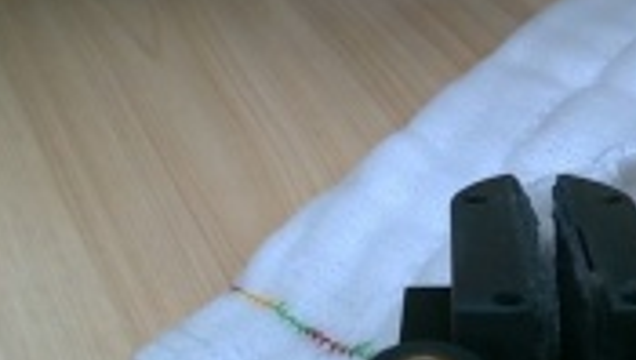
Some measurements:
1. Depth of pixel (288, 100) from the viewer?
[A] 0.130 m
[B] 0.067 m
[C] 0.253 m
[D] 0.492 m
C
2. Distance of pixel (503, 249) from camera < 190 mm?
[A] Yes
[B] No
A
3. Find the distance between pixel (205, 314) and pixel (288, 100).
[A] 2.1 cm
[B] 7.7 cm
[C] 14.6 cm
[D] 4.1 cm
B
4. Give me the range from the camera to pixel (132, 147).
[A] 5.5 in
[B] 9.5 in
B
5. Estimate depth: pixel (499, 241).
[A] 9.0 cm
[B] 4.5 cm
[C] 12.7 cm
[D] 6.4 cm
A
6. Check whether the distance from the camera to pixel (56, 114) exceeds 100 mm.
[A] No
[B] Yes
B
